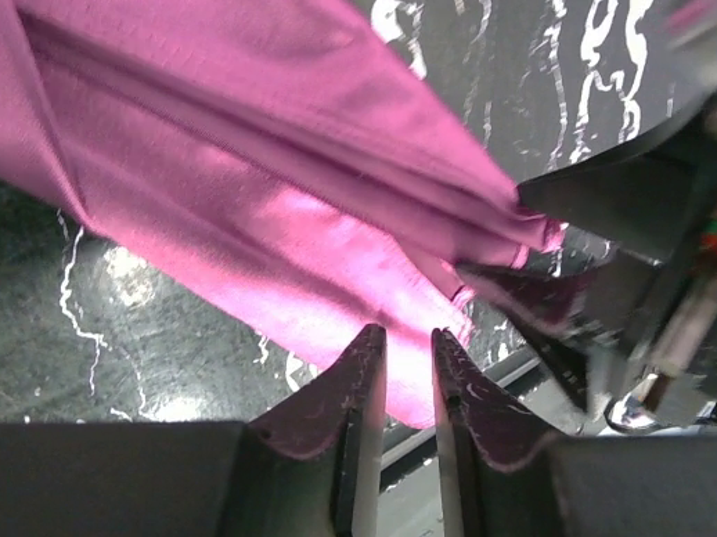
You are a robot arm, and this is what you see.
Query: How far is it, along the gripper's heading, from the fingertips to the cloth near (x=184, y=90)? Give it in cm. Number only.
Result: 4.3
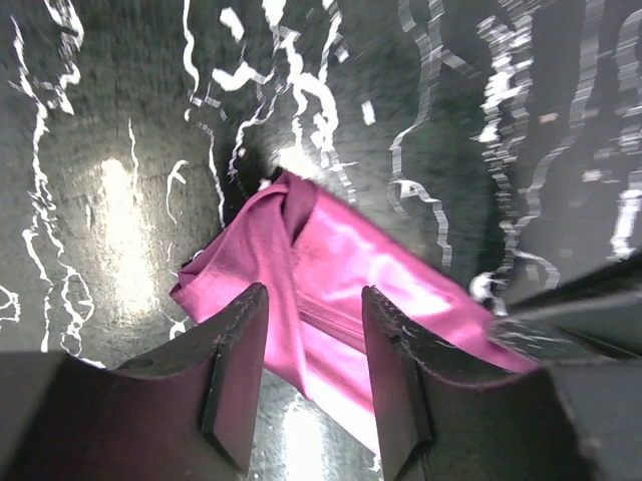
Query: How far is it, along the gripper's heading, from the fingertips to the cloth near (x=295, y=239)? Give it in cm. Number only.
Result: 3.7
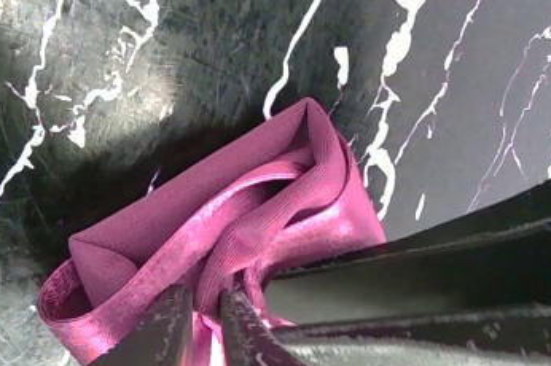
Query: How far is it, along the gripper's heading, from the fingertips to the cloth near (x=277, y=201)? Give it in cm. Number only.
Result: 1.8
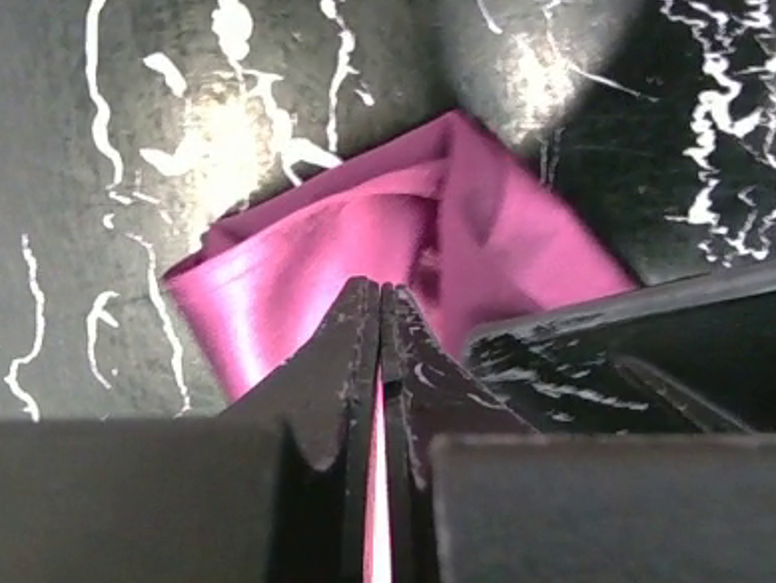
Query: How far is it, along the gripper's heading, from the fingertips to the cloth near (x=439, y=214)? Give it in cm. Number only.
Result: 2.8
